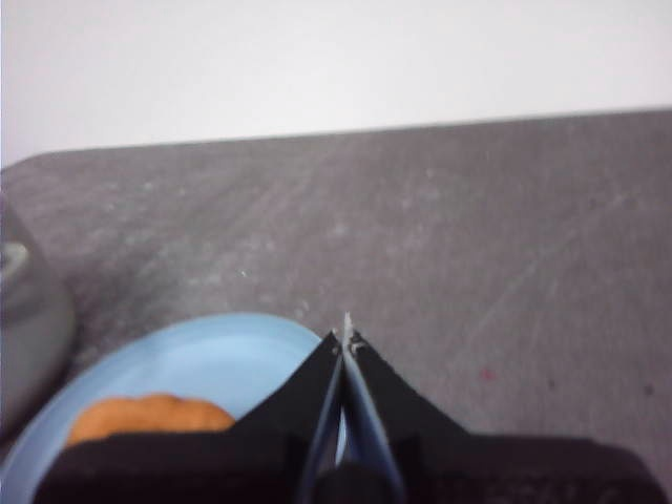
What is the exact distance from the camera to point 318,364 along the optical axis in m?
0.10

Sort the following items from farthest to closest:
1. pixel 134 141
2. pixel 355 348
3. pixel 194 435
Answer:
1. pixel 134 141
2. pixel 355 348
3. pixel 194 435

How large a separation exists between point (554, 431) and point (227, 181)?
54.0cm

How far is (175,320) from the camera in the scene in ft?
1.34

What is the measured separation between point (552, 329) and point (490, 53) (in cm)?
49.0

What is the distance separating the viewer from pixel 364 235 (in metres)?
0.48

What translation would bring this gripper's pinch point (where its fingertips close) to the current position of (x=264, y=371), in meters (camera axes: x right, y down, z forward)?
(-0.057, 0.060, 0.202)

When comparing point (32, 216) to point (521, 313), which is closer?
point (521, 313)

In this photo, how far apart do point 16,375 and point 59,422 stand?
4.0cm

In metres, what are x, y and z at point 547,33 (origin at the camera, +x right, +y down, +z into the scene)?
(0.276, -0.296, 0.647)

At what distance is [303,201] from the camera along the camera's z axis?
579 mm

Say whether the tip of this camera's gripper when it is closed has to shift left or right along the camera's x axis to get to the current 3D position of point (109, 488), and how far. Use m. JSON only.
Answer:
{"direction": "left", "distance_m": 0.026}

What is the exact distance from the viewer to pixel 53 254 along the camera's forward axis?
558mm

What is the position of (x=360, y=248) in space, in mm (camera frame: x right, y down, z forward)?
(16, -2, 463)

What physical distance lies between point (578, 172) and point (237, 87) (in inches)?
22.02

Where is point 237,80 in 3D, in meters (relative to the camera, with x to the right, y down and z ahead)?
(-0.181, -0.289, 0.805)

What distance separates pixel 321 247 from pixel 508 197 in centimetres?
20.4

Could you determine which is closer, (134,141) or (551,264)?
(551,264)

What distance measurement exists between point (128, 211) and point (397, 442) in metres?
0.64

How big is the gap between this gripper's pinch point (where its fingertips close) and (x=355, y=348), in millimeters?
19

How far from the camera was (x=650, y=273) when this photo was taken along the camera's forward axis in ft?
1.19

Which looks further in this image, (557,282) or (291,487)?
(557,282)

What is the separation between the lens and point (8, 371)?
11.44 inches

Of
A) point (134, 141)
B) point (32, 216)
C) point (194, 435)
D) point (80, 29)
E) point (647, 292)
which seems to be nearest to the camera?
point (194, 435)

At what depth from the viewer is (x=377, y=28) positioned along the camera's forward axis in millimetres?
704

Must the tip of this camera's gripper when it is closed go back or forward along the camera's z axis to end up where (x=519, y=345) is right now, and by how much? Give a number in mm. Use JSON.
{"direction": "forward", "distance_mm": 188}

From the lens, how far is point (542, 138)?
2.062 ft
